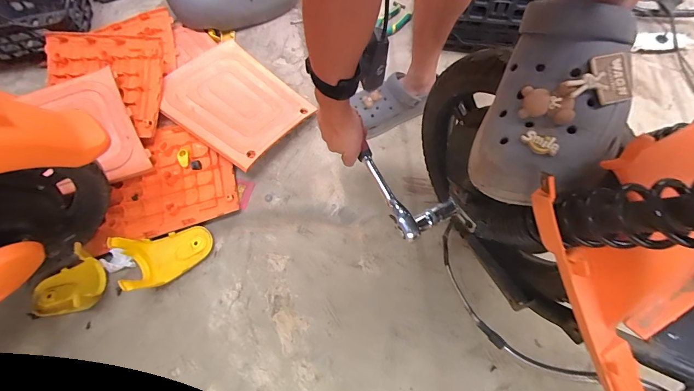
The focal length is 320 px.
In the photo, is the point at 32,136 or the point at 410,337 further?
the point at 410,337

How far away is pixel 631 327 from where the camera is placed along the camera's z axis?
352 mm

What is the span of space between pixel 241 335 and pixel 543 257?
0.536m

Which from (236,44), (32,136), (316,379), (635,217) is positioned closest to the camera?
(635,217)

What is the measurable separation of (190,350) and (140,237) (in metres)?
0.250

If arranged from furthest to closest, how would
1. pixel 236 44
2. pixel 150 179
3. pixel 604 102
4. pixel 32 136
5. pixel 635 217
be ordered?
pixel 236 44, pixel 150 179, pixel 32 136, pixel 604 102, pixel 635 217

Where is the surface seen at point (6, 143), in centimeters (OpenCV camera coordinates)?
(-44.1, -6.8, 41.9)

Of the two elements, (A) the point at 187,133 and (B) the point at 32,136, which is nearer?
(B) the point at 32,136

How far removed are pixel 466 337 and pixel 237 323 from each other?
42.8 centimetres

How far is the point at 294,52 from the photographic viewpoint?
0.881m

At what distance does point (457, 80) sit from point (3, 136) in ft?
1.990

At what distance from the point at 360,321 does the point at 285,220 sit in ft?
0.840

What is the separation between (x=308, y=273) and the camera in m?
0.652

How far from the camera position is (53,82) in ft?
2.481

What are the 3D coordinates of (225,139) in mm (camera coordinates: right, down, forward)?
(-268, -123, 713)

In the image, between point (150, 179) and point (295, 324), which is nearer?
point (295, 324)

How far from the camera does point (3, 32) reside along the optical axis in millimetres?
820

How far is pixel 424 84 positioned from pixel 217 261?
59.6 centimetres

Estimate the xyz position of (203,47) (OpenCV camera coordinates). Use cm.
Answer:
(-40.2, -41.6, 90.8)

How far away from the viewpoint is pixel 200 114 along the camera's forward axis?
749 mm

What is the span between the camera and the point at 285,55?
0.883m

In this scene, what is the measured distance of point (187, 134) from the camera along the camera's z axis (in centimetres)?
74.2

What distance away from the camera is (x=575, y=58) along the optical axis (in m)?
0.278
